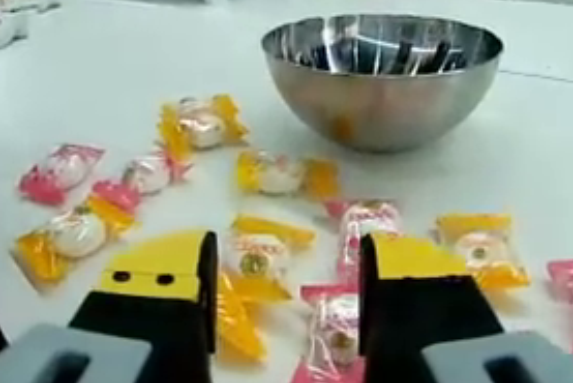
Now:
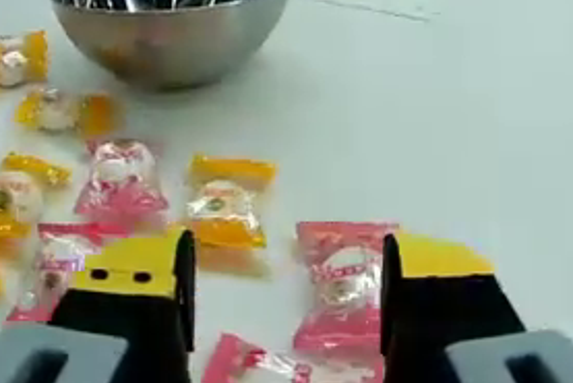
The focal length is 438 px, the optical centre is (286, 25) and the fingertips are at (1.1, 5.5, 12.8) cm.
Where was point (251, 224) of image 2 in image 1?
[515, 267]
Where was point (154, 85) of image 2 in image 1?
[369, 149]
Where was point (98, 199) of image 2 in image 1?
[352, 259]
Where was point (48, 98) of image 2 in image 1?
[265, 160]
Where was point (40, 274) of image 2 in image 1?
[324, 336]
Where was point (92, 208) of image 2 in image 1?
[348, 268]
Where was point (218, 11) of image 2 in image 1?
[440, 79]
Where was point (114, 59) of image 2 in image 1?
[340, 122]
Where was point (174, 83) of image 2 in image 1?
[389, 147]
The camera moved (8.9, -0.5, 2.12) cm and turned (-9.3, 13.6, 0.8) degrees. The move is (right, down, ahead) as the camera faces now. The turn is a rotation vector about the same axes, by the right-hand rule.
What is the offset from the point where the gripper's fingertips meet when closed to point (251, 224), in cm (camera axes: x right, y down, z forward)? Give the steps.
Same point in image 1: (515, 267)
Lens distortion: too large to triangulate
Depth ≈ 19.4 cm
Right of the camera ≈ -1.7 cm
Down from the camera ≈ 9.6 cm
From the fingertips = (right, down, depth) - fingertips = (-1.7, 9.6, 19.4) - (1.1, 5.5, 12.8) = (-2.8, 4.1, 6.6) cm
Would closing now pinch that exact spot? no
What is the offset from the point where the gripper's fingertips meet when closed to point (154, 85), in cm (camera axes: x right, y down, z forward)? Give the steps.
Same point in image 1: (369, 149)
Lens distortion: too large to triangulate
Depth ≈ 30.7 cm
Right of the camera ≈ -9.6 cm
Down from the camera ≈ 4.4 cm
From the fingertips = (right, down, depth) - fingertips = (-9.6, 4.4, 30.7) - (1.1, 5.5, 12.8) = (-10.7, -1.1, 17.9) cm
Would closing now pinch that exact spot? no
